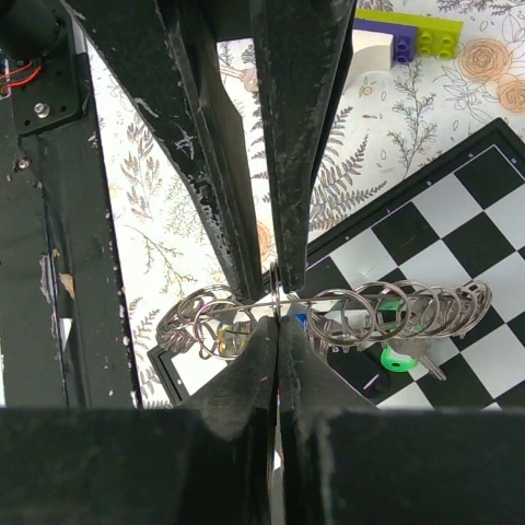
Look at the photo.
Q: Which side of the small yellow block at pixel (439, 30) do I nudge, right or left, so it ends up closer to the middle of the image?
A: right
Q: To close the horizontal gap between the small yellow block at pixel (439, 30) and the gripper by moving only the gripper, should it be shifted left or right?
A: right
